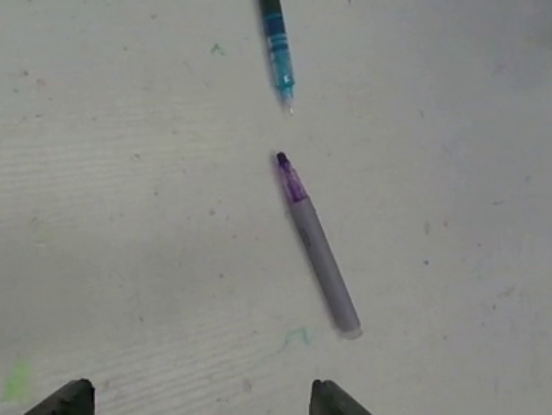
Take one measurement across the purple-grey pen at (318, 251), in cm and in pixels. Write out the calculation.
Actual span ≈ 10.8 cm
Edges: (279, 153), (353, 338)
Apparent span = sqrt((353 - 279)^2 + (338 - 153)^2) = 199 px
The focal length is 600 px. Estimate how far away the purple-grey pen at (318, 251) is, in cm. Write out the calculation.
Distance from the camera = focal length * actual span / apparent span = 600 * 10.8 / 199 = 32.6 cm
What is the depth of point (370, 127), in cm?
32.5
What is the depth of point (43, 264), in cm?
25.1
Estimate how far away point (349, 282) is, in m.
0.33
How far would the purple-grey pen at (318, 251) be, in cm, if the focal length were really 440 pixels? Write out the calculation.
Distance from the camera = focal length * actual span / apparent span = 440 * 10.8 / 199 = 23.9 cm
